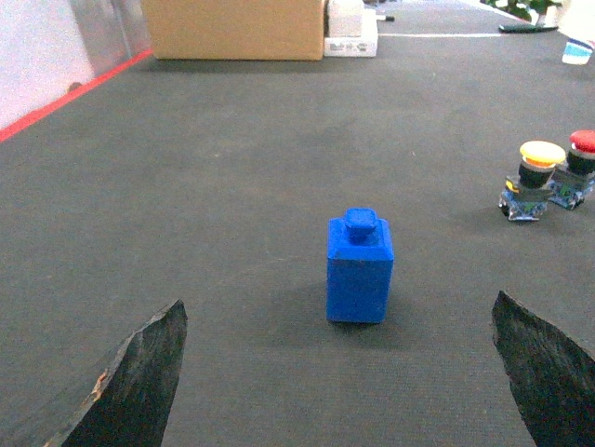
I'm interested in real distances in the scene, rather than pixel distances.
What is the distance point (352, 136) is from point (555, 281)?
35.6cm

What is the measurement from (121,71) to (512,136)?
893 millimetres

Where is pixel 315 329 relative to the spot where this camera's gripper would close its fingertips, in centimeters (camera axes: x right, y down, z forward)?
(-0.1, 5.3, 19.5)

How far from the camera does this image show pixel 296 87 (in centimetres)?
80.1

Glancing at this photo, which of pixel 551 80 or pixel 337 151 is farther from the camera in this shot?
pixel 551 80

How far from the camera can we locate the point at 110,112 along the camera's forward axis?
2.305 feet

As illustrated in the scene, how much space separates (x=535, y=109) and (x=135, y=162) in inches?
27.02

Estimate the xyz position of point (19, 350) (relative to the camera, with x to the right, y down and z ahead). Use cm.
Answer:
(-21.9, 9.1, 28.7)

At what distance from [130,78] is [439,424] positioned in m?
0.943

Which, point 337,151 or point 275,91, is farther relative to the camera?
point 275,91

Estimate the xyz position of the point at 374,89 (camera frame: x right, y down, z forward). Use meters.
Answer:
(0.141, -0.297, 0.783)

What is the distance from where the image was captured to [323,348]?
0.281 meters

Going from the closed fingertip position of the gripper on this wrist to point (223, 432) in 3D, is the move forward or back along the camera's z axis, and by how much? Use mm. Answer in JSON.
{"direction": "forward", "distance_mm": 137}

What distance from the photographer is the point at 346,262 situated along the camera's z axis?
25.8 centimetres

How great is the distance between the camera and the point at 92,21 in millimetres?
895

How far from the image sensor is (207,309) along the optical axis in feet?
1.032

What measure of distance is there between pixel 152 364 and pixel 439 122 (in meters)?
0.648

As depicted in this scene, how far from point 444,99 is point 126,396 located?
2.561ft

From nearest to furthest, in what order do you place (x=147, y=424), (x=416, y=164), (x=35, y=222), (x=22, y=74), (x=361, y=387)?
(x=147, y=424) < (x=361, y=387) < (x=35, y=222) < (x=416, y=164) < (x=22, y=74)

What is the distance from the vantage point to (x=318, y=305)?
0.315 m

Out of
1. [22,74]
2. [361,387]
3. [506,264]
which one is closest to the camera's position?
[361,387]

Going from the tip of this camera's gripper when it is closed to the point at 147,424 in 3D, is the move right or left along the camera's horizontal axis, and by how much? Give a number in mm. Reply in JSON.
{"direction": "left", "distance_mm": 43}

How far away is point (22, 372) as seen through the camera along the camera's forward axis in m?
0.273

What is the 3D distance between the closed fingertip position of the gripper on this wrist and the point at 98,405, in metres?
0.057

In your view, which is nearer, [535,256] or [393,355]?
[393,355]

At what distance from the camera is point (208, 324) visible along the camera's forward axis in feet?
0.991

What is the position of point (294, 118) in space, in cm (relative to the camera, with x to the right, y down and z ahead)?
(-2.1, -19.8, 65.5)
